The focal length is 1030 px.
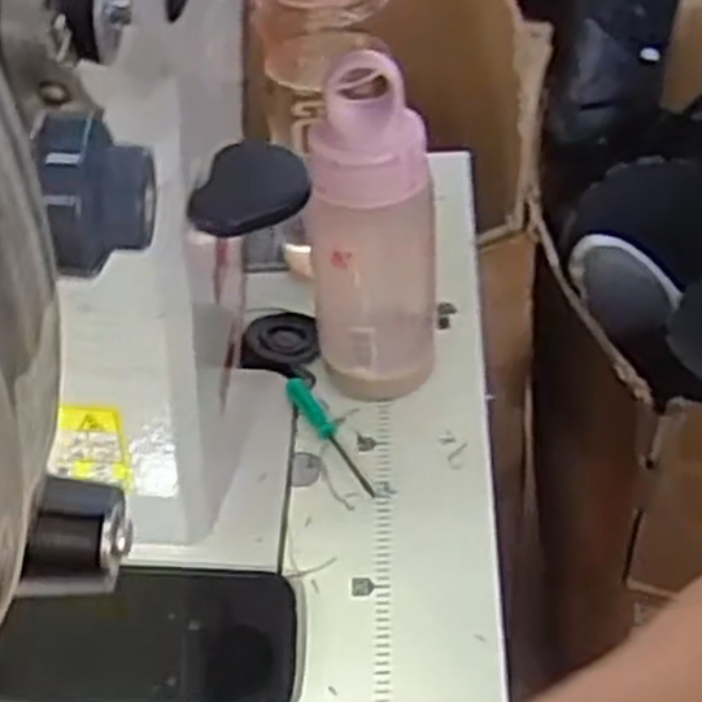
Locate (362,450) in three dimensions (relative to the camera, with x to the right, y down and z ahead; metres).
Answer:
(0.007, 0.057, 0.588)

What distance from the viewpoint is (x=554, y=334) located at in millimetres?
995

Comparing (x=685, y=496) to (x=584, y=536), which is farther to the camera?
(x=584, y=536)

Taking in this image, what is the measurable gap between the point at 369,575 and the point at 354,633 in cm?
3.5

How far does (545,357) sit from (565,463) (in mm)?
120

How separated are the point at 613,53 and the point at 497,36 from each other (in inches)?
6.39

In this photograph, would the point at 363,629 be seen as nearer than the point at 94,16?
No

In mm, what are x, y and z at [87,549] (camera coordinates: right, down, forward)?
(-44, 33, 168)

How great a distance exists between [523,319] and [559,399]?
176 mm

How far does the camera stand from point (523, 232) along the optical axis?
818 millimetres

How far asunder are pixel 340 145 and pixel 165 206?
13.5 cm

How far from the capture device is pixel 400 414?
0.609 m

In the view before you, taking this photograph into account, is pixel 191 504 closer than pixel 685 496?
Yes

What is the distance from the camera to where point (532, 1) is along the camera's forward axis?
1182 mm

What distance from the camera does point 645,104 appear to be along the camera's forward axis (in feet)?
3.827

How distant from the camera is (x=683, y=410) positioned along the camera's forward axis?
76.8cm

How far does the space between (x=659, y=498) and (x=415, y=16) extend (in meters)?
0.624

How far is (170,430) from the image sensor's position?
1.553 feet

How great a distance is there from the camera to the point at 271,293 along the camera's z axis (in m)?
0.694

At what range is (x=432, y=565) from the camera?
52.8cm

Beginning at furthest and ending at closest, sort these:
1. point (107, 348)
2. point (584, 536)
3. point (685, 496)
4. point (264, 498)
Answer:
point (584, 536)
point (685, 496)
point (264, 498)
point (107, 348)

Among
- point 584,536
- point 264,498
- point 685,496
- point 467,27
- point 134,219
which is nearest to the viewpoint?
point 134,219

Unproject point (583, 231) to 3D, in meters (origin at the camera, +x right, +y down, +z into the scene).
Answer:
(0.211, -0.107, 0.954)
